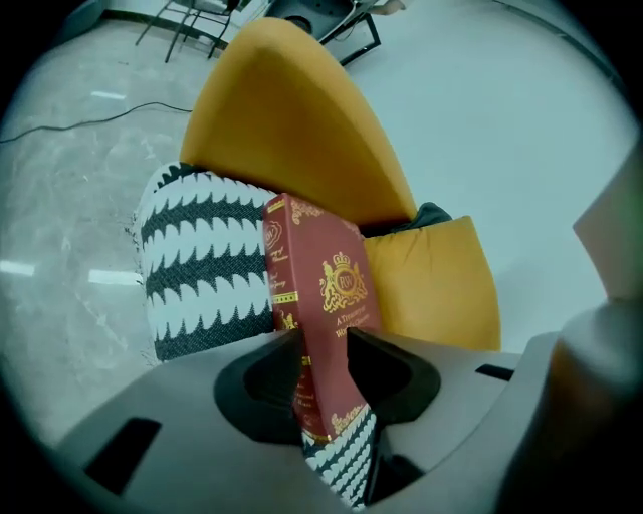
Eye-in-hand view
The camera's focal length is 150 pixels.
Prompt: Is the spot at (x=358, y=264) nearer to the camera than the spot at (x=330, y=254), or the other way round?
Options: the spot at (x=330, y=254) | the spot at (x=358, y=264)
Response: the spot at (x=330, y=254)

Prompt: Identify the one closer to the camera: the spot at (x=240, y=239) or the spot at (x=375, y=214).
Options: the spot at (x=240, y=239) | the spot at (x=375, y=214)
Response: the spot at (x=240, y=239)

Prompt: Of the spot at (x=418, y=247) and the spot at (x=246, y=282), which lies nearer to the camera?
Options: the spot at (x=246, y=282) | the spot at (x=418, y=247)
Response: the spot at (x=246, y=282)

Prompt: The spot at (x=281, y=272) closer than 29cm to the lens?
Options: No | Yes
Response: Yes

